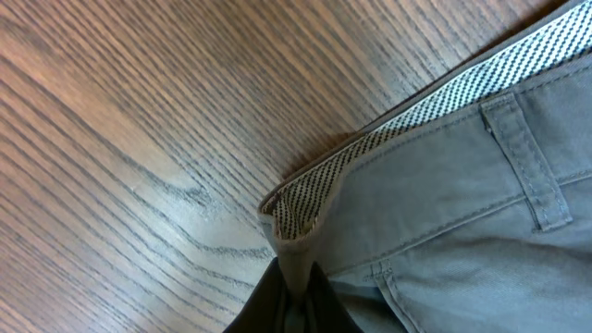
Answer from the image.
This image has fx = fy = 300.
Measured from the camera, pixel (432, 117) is 11.0 cm away.
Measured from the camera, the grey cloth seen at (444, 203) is 11.7 cm away.
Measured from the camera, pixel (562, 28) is 10.1 cm away.
